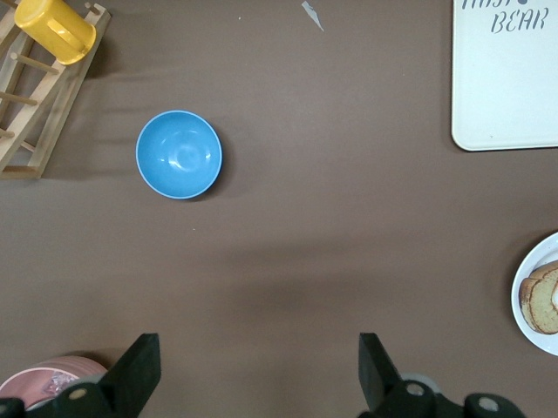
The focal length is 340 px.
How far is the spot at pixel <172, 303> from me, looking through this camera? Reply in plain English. It's 60.2 cm away.
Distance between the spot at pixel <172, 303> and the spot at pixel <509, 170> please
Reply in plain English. Just about 61.5 cm.
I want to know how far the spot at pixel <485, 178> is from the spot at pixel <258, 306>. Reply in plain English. About 43.7 cm.
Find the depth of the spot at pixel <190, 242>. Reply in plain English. It's about 58.7 cm away.
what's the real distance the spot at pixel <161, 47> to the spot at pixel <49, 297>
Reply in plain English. Somewhere around 48.8 cm.
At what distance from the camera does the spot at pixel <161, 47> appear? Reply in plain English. Looks like 54.9 cm.
